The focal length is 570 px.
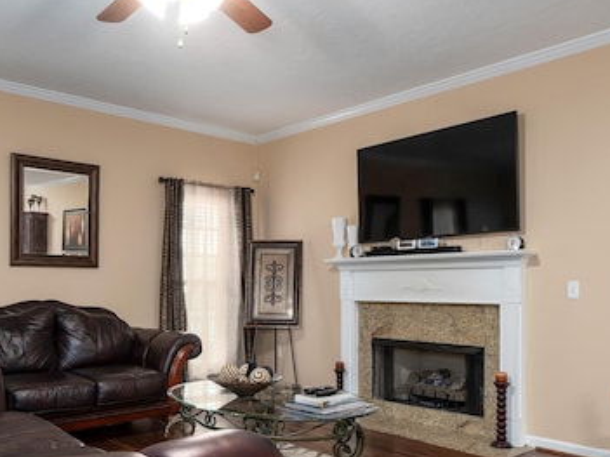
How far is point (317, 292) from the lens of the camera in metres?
5.68

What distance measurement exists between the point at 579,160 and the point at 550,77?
25.4 inches

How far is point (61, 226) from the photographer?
4.81 meters

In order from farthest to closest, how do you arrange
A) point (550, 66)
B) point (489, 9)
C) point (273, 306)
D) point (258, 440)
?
1. point (273, 306)
2. point (550, 66)
3. point (489, 9)
4. point (258, 440)

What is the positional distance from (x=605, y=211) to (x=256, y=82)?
8.87 ft

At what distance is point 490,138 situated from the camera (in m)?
4.41

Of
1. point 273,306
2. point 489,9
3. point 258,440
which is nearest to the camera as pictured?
point 258,440

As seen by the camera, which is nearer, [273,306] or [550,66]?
[550,66]

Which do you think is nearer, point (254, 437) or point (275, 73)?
point (254, 437)

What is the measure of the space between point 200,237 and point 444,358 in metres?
2.61

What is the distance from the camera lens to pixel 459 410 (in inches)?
178

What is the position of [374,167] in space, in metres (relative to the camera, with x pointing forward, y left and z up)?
(5.20, -0.60, 0.52)

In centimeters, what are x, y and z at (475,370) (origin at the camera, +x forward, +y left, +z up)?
(448, -132, -112)

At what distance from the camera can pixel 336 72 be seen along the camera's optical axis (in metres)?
4.55

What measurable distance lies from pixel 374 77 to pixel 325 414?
2.90 metres

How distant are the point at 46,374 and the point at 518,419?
3.43 metres

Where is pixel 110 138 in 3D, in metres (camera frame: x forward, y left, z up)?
(5.23, 1.78, 0.81)

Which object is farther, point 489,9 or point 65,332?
point 65,332

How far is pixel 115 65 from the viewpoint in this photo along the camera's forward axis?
4290 mm

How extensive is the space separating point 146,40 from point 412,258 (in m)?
2.52

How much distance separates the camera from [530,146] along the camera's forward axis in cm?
429

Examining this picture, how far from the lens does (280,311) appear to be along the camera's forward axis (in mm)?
5688

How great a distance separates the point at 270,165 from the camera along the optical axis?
633 cm
